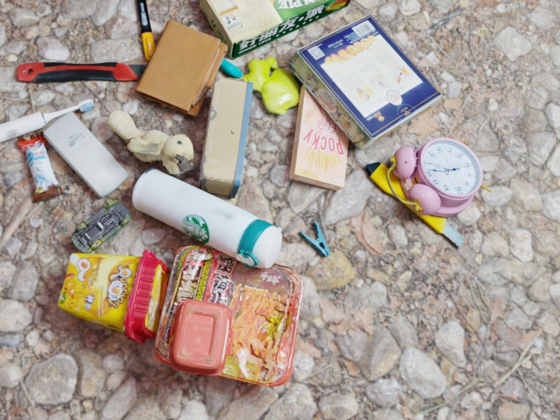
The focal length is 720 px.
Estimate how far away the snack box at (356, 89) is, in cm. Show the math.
Edges: (325, 35), (402, 124)
True size across the view ≈ 18.5 cm
Size in pixels = √((402 - 325)² + (124 - 35)²) = 118 px
Distance from the camera = focal length · true size / size in pixels = 720 · 18.5 / 118 = 112.9 cm
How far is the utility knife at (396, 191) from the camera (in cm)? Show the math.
Edges: (371, 163), (459, 248)
True size across the view ≈ 18.8 cm
Size in pixels = √((459 - 371)² + (248 - 163)²) = 122 px
Distance from the camera = focal length · true size / size in pixels = 720 · 18.8 / 122 = 111.0 cm
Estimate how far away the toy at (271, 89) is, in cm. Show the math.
Edges: (252, 59), (289, 109)
True size across the view ≈ 9.9 cm
Size in pixels = √((289 - 252)² + (109 - 59)²) = 62 px
Distance from the camera = focal length · true size / size in pixels = 720 · 9.9 / 62 = 115.0 cm
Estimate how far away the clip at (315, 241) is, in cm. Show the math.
Edges: (302, 231), (322, 256)
True size across the view ≈ 4.7 cm
Size in pixels = √((322 - 302)² + (256 - 231)²) = 32 px
Distance from the camera = focal length · true size / size in pixels = 720 · 4.7 / 32 = 105.8 cm
